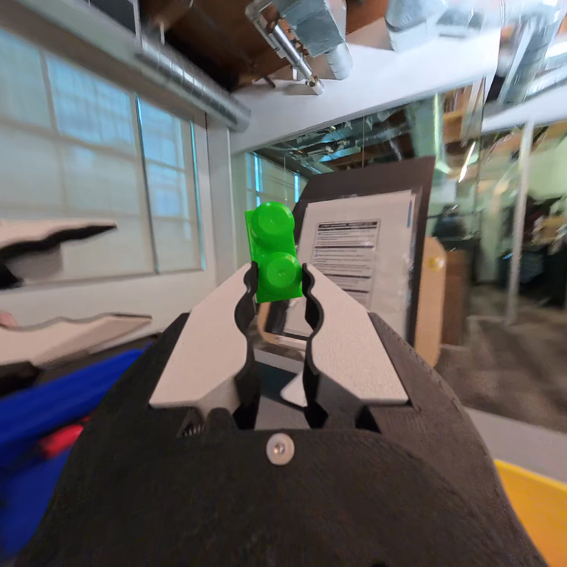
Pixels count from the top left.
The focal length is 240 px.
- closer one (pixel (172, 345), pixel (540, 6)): pixel (172, 345)
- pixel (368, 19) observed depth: 2.32 m
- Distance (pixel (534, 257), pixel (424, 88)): 3.46 m
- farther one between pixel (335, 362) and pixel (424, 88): pixel (424, 88)
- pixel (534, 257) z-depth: 3.79 m
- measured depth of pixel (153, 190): 2.96 m
